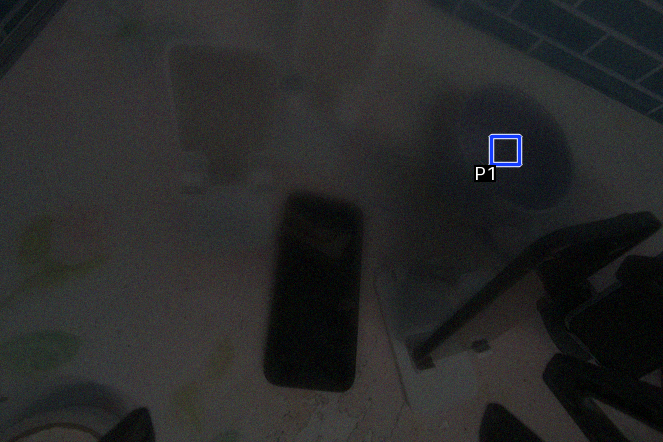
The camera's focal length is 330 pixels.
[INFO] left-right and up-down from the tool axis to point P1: right by 7.9 inches, up by 0.1 inches
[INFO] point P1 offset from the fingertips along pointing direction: 10.7 inches
